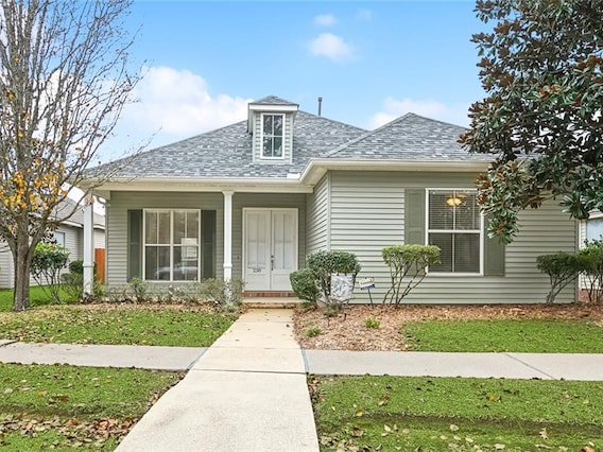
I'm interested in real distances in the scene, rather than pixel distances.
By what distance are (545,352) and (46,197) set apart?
9464 millimetres

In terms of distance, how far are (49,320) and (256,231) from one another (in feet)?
19.4

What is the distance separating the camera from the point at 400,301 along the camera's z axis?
10.5m

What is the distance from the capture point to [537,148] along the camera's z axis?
9.62 meters

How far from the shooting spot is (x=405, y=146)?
35.1 ft

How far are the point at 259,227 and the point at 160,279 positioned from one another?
290cm

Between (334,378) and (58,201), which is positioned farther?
(58,201)

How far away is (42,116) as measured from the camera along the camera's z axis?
10.6 m

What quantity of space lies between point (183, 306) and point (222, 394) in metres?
6.88

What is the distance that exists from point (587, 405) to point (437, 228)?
643 centimetres

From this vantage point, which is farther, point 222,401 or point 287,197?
point 287,197

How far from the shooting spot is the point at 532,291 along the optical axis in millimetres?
10800

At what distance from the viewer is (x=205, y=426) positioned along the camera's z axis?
12.2 feet

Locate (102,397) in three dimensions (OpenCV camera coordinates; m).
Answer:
(-1.70, 1.46, 4.37)

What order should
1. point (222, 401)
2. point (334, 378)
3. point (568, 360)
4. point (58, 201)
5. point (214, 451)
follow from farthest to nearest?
point (58, 201) > point (568, 360) > point (334, 378) > point (222, 401) > point (214, 451)

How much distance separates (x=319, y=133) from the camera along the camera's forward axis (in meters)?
15.6

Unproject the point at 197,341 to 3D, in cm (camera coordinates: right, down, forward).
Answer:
(-144, 161, 713)

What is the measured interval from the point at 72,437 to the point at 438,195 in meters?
8.51

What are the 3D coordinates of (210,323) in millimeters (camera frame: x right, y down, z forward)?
(-1559, 1670, 8769)

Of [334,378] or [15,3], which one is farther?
[15,3]

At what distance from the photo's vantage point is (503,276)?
419 inches

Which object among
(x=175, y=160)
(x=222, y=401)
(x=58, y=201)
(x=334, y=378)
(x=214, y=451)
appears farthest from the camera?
(x=175, y=160)

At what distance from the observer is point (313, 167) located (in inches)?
403
